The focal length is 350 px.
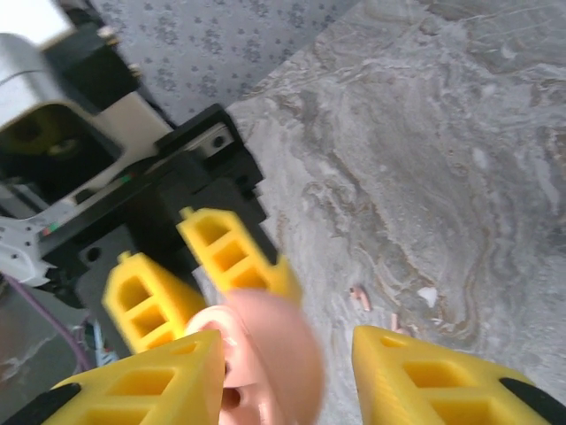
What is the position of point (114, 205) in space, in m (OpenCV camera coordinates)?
(-0.068, -0.002, 0.138)

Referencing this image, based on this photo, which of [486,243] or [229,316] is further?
[486,243]

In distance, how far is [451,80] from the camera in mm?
482

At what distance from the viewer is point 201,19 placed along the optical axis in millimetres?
618

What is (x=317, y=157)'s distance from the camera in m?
0.519

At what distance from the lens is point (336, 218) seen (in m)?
0.450

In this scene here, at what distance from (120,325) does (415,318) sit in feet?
1.004

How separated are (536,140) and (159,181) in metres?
0.422

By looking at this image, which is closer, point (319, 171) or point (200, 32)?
point (319, 171)

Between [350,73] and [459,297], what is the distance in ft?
1.319

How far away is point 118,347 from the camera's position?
0.397 feet

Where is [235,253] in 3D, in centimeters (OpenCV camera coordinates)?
(-1.8, 1.5, 12.5)

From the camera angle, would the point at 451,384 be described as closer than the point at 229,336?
Yes

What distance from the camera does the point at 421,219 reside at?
40.0 centimetres

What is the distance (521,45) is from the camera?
45.9 centimetres

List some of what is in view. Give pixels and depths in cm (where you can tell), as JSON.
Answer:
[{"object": "lid", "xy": [283, 350]}, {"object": "desk", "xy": [461, 134], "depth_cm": 43.3}]

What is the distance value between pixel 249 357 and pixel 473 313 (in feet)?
0.994

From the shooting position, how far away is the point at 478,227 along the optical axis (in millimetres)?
367
